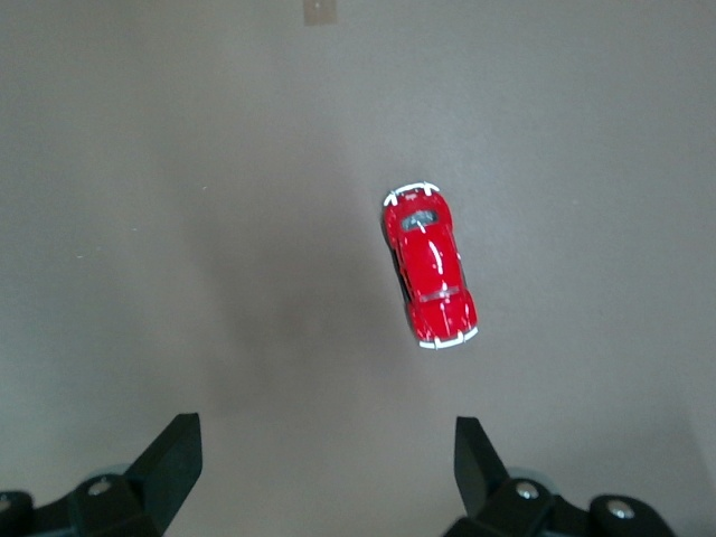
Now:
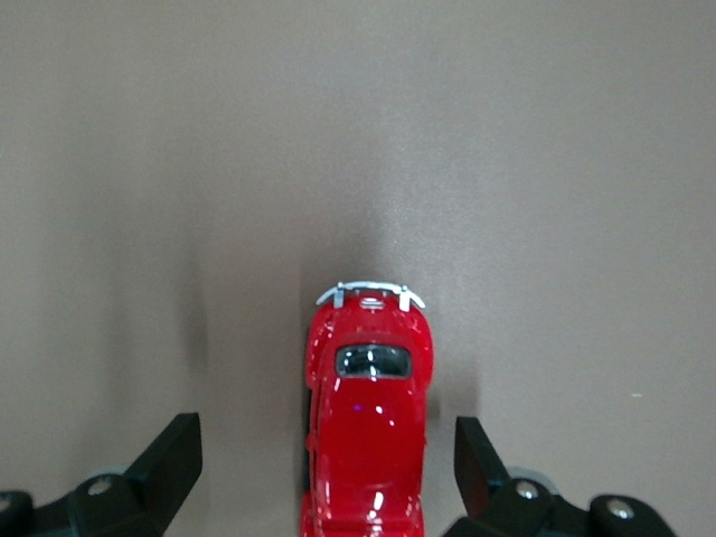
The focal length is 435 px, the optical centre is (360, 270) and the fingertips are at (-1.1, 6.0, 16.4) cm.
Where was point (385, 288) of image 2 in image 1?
[415, 187]
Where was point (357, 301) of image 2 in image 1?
[403, 197]
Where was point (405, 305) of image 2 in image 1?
[428, 192]
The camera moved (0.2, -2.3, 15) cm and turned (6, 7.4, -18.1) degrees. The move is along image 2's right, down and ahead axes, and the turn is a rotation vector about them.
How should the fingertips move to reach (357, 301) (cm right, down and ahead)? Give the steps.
In image 1: (403, 197)
Lens distortion: small
With the camera's turn undone = (403, 197) rotated by (-6, -7.4, 18.1) degrees = (360, 251)
Parallax in y = 251 - 301 = -50 px
Pixels from centre = 251 - 270 = -19 px
Depth = (focal length * move down - pixels from centre * move ahead) / parallax = (435 * (-2.3) - (-19) * 15) / (-50) = (-1000.5 - (-285)) / (-50) = -715.5 / (-50) = 14.3 cm
Right of the camera = (x - centre x) * depth / focal length = (357 - 360) * 14.3 / 435 = -0.1 cm
Down from the camera = (y - centre y) * depth / focal length = (301 - 270) * 14.3 / 435 = 1.0 cm
Offset = (right, down, depth) - fingertips = (-0.1, 1.0, 14.3) - (-1.1, 6.0, 16.4) = (1.0, -5.0, -2.1) cm
Would closing now pinch that exact spot? no
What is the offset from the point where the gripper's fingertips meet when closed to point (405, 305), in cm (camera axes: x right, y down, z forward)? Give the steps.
In image 1: (428, 192)
Lens distortion: small
With the camera's turn undone = (428, 192) rotated by (-6, -7.4, 18.1) degrees = (385, 254)
Parallax in y = 254 - 305 = -51 px
Pixels from centre = 254 - 270 = -16 px
Depth = (focal length * move down - pixels from centre * move ahead) / parallax = (435 * (-2.3) - (-16) * 15) / (-51) = (-1000.5 - (-240)) / (-51) = -760.5 / (-51) = 14.9 cm
Right of the camera = (x - centre x) * depth / focal length = (405 - 360) * 14.9 / 435 = 1.5 cm
Down from the camera = (y - centre y) * depth / focal length = (305 - 270) * 14.9 / 435 = 1.2 cm
Offset = (right, down, depth) - fingertips = (1.5, 1.2, 14.9) - (-1.1, 6.0, 16.4) = (2.6, -4.8, -1.5) cm
Would closing now pinch that exact spot? no
